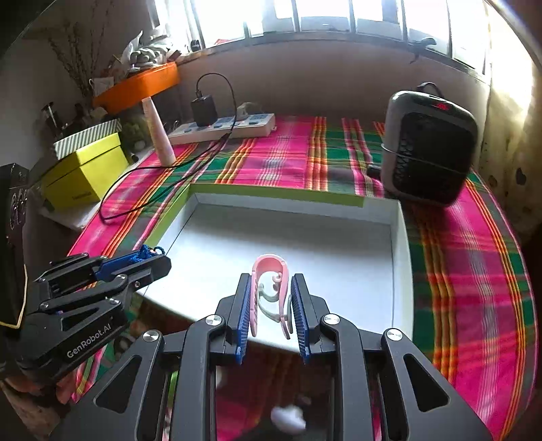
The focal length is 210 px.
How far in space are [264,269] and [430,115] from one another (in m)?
0.214

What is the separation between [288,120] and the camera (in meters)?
0.430

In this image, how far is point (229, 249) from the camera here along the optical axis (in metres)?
0.211

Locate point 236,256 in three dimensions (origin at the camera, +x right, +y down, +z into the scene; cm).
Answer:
(-3.3, 2.9, 20.5)

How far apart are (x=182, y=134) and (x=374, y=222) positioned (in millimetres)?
433

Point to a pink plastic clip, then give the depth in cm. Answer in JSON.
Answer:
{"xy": [271, 267], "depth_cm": 12.4}

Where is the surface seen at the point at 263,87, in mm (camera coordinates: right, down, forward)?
(-15, -376, 469)

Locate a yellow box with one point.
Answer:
[84, 173]

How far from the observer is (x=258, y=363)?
0.446 ft

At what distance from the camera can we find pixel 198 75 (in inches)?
18.51

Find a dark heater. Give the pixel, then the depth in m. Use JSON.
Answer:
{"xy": [430, 149], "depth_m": 0.159}

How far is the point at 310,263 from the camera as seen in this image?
188 mm

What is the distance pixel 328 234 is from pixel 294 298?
0.116m

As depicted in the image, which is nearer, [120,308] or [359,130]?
[120,308]

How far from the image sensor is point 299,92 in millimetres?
456

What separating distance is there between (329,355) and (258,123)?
0.399 metres

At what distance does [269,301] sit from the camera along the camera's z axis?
0.364 ft

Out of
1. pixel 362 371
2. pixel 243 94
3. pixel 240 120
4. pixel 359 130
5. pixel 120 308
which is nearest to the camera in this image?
pixel 362 371

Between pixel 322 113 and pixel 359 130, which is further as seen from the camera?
pixel 322 113

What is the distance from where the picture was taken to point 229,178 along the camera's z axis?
0.294 meters
